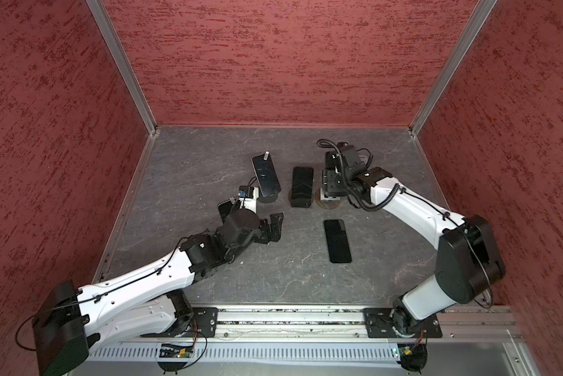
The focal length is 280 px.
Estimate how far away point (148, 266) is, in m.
0.502
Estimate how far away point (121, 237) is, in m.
0.923
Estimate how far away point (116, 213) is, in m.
1.010
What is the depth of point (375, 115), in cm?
121.5
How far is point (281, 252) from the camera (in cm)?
88.3
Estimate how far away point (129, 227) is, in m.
0.937
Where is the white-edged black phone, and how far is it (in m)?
(338, 247), 0.886 m
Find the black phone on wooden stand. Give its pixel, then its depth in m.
(302, 178), 0.921 m
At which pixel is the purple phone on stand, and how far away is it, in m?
(265, 171), 0.962 m
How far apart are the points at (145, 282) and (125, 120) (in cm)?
76.1
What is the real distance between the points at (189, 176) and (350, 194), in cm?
64.8
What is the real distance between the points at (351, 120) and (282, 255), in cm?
68.2
